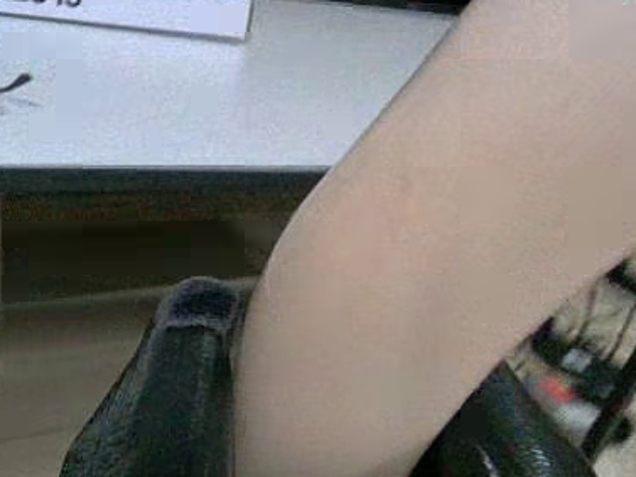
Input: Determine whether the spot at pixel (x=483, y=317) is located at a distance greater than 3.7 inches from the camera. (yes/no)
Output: no
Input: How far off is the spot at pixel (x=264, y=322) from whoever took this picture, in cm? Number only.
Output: 6.6
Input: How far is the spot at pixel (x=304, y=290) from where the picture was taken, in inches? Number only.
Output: 2.5
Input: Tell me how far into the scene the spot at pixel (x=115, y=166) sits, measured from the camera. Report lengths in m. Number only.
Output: 0.392
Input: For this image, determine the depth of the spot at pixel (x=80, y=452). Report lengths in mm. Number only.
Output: 59
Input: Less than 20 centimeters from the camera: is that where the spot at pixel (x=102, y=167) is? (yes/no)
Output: no
